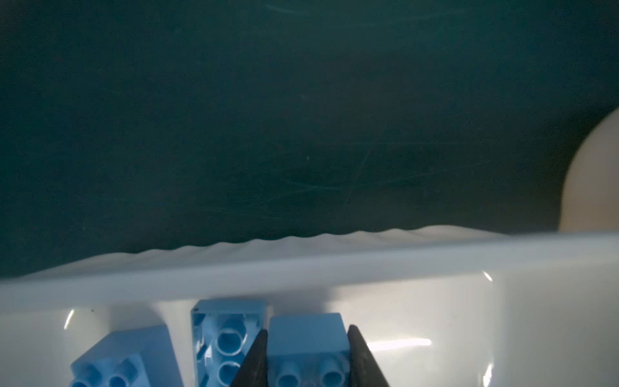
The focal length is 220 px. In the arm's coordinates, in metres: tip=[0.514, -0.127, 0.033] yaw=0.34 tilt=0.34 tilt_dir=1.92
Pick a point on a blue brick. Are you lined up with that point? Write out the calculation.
Blue brick: at (307, 334)
Where the gripper would land: (303, 337)
Error right in the picture: about 0.002 m
Error up in the picture: about 0.009 m
Picture right, in the arm's axes = (cos(yaw), sin(yaw)) = (cos(0.34), sin(0.34)) = (0.943, 0.333)
Picture up, in the arm's axes = (-sin(yaw), cos(yaw)) = (-0.333, 0.943)
Move = error right * picture right + error up * picture up = 0.002 * (0.943, 0.333) + 0.009 * (-0.333, 0.943) = (-0.001, 0.009) m
Target = tip + move = (0.514, -0.127) + (-0.001, 0.009) = (0.513, -0.118) m
Distance to move = sqrt((-0.001)^2 + 0.009^2) = 0.009 m
Lined up (within 0.02 m)? 0.009 < 0.02, so yes
